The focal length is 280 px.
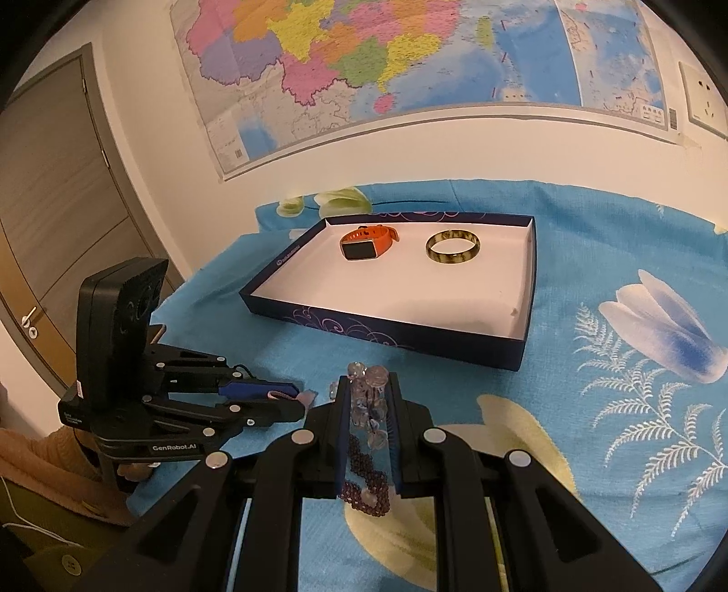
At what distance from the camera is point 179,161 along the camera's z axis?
0.65 metres

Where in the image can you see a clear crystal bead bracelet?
[371, 401]

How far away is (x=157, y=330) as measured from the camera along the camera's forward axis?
0.36 meters

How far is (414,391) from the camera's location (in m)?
0.18

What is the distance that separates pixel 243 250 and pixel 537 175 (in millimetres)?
518

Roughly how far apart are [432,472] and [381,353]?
15.1 centimetres

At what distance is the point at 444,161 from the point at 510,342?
30.7cm

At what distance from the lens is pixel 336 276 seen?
322mm

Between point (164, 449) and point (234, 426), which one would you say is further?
point (234, 426)

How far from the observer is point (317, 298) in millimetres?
299

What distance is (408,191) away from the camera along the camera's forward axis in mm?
391

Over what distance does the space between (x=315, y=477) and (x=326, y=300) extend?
0.23m

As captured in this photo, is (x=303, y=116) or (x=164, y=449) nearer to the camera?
(x=164, y=449)

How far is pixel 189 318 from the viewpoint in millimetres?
363

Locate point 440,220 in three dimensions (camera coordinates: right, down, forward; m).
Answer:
(0.090, -0.115, 0.317)

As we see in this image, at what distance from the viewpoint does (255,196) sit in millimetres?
600

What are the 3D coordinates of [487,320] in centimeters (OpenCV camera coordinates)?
(9.7, 0.5, 20.9)

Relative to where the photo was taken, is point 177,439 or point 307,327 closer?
point 177,439
